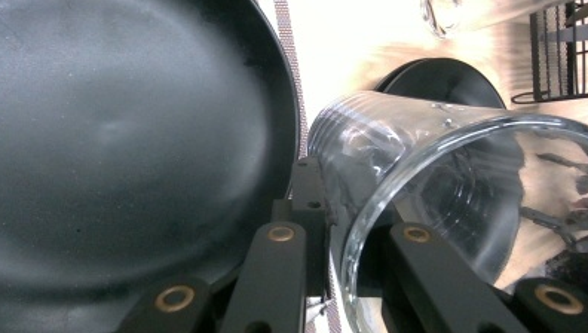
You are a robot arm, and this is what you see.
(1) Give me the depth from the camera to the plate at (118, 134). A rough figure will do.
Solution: 176 mm.
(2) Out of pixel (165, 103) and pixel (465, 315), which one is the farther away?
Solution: Pixel (165, 103).
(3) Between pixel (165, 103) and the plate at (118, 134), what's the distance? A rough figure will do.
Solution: 31 mm.
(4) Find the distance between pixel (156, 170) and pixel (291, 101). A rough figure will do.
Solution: 90 mm.
